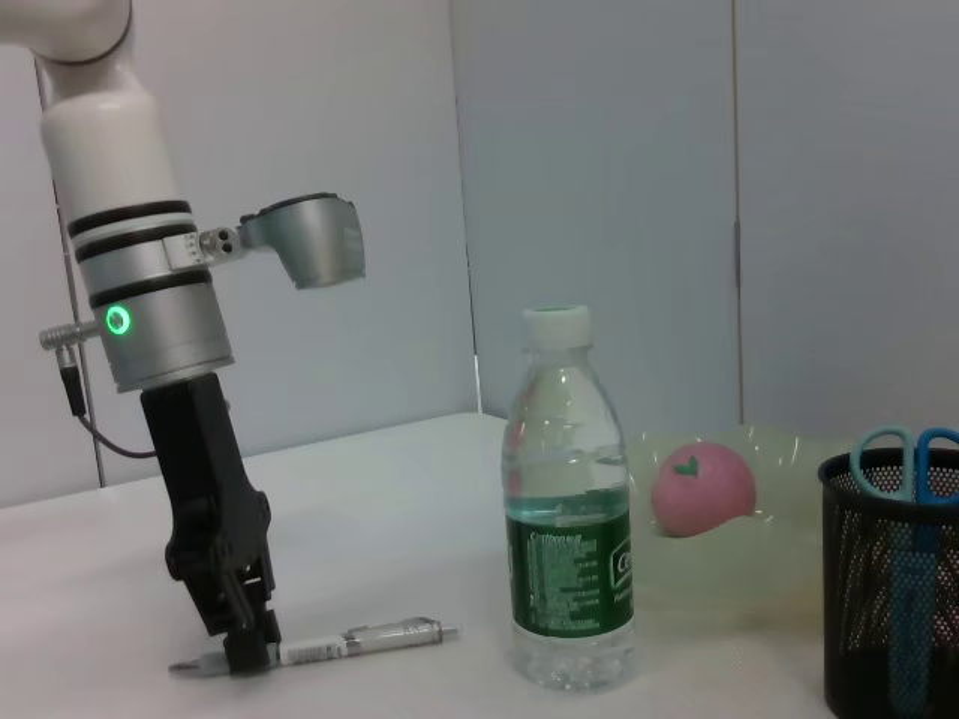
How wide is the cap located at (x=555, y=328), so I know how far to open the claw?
1.9 centimeters
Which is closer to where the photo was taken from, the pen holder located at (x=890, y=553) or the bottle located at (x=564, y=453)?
The pen holder
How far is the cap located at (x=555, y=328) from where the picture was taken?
40.5 centimeters
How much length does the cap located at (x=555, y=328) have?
2.8 centimeters
